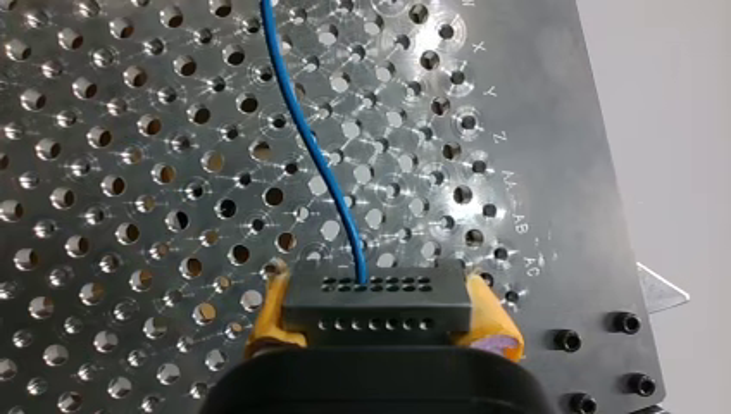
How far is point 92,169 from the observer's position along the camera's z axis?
20.9 cm

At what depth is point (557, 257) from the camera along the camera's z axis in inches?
9.25

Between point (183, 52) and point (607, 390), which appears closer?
point (183, 52)

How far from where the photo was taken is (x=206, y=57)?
0.21 metres

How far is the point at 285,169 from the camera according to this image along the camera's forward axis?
22.0 centimetres

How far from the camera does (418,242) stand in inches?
8.93

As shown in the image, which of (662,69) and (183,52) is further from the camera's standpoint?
(662,69)

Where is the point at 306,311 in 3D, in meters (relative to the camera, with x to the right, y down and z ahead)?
(-0.012, 0.017, 0.101)

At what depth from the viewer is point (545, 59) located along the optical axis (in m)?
0.23

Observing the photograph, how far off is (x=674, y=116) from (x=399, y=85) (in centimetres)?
13.8

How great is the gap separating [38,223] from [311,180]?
109 millimetres

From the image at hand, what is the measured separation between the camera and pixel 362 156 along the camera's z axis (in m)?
0.22

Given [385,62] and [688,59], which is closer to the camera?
[385,62]

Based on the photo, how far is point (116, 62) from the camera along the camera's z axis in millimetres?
209

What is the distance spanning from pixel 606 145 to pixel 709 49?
77 mm

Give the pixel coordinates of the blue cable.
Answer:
(326, 169)

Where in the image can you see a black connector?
(376, 304)

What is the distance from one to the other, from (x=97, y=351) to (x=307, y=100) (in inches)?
5.26

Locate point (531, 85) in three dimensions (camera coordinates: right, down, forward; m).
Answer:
(0.073, -0.061, 0.232)
